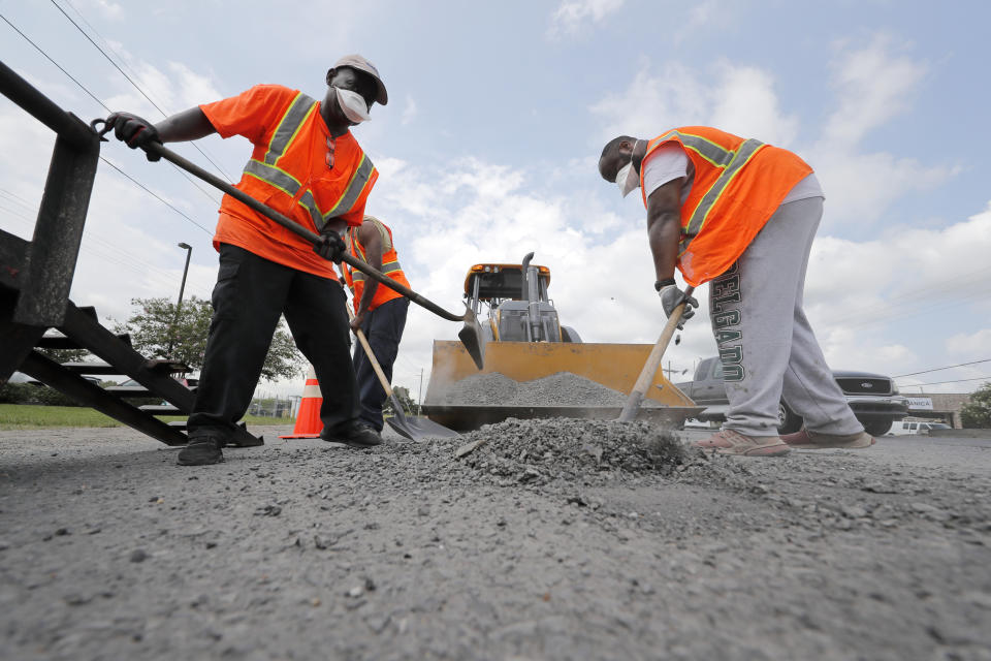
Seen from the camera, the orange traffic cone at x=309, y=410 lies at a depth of 15.2 feet.
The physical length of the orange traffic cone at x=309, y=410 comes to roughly 1.9 feet.
